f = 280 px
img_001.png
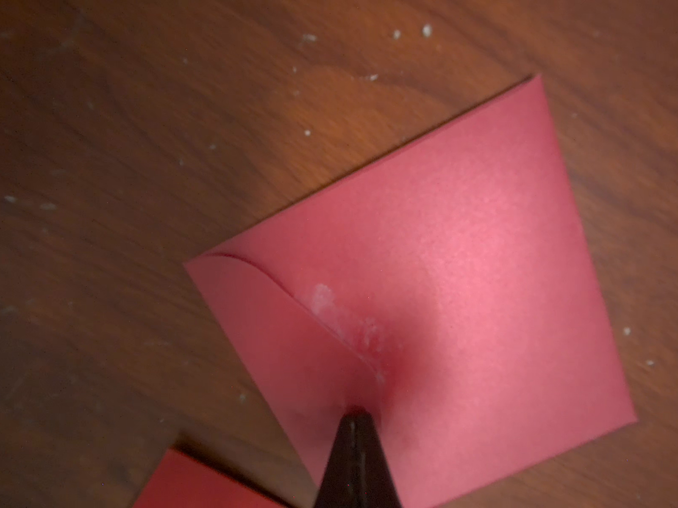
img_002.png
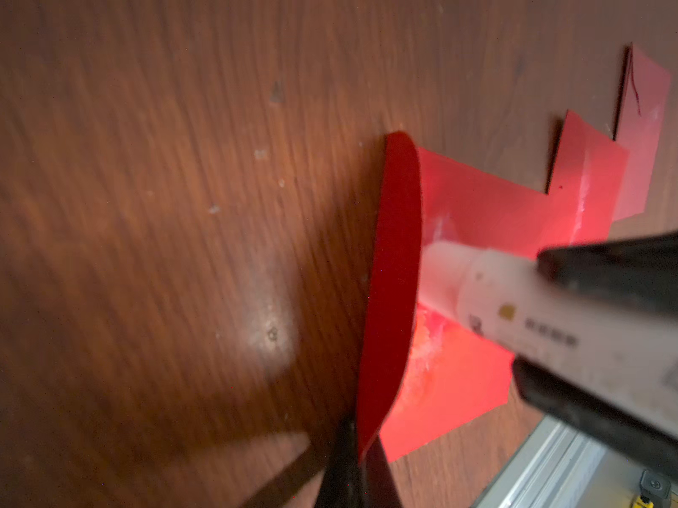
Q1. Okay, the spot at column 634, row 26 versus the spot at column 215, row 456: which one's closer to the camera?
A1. Between the spot at column 634, row 26 and the spot at column 215, row 456, the one that comes first in depth is the spot at column 215, row 456.

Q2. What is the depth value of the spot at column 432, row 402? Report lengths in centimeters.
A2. From where the picture was taken, the spot at column 432, row 402 is about 11.8 cm away.

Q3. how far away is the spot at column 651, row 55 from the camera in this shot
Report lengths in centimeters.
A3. The z-distance from the camera to the spot at column 651, row 55 is 19.4 cm.

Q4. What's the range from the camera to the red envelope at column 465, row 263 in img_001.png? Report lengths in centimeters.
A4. Looking through the camera, the red envelope at column 465, row 263 in img_001.png is about 8.3 cm away.

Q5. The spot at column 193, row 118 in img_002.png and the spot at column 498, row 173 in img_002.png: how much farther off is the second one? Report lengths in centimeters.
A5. Measured from the camera, the spot at column 498, row 173 in img_002.png sits behind the spot at column 193, row 118 in img_002.png by 5.8 cm.

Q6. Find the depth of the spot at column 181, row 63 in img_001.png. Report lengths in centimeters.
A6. The estimated depth of the spot at column 181, row 63 in img_001.png from the camera is 8.1 cm.

